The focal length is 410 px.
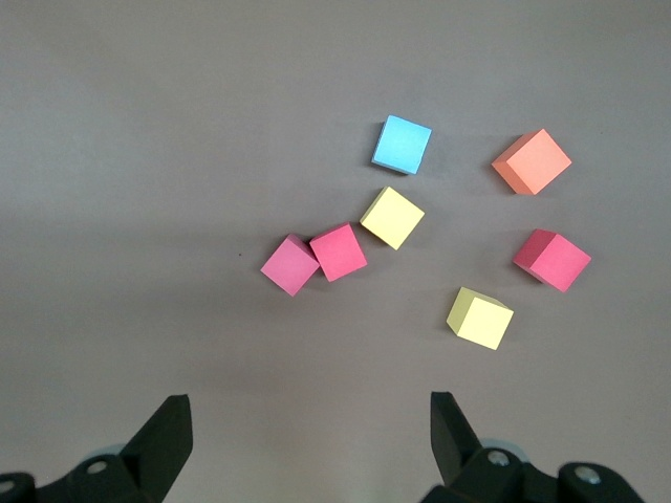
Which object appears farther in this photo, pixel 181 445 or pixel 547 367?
pixel 547 367

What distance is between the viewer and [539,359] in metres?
0.64

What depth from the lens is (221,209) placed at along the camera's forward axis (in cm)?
60.4

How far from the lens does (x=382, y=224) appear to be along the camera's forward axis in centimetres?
54.7

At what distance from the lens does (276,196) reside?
0.60m

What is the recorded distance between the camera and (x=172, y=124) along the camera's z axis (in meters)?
0.58

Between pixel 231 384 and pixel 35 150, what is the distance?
457 millimetres

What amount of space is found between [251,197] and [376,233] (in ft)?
0.64

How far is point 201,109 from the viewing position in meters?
0.58

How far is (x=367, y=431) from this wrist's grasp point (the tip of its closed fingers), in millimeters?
552

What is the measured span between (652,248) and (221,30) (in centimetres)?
70.5

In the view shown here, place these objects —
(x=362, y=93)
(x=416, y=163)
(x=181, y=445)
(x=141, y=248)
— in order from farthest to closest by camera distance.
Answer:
(x=141, y=248) > (x=362, y=93) > (x=416, y=163) > (x=181, y=445)

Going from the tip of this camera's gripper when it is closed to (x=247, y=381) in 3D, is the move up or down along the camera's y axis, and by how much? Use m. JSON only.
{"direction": "down", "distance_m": 0.147}

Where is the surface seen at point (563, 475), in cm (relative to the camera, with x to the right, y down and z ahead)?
(5.4, 5.4, 9.7)

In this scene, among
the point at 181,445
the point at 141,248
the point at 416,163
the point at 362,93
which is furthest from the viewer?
the point at 141,248

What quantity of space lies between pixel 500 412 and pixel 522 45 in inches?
21.87

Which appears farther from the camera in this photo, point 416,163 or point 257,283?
point 257,283

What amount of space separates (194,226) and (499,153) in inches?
18.20

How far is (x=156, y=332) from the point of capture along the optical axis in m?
0.64

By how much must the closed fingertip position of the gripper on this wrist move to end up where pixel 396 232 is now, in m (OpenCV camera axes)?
(0.090, -0.088, 0.384)

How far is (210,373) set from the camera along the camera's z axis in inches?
25.48

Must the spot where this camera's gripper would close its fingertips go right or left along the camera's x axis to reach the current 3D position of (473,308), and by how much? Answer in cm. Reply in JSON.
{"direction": "right", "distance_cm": 19.9}

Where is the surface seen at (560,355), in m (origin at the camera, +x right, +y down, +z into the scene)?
(0.351, 0.162, 0.636)

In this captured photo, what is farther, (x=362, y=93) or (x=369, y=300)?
(x=369, y=300)

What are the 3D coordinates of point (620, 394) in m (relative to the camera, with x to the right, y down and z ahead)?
(0.452, 0.227, 0.644)

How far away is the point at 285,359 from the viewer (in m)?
0.64

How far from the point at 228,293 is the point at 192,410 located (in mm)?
207
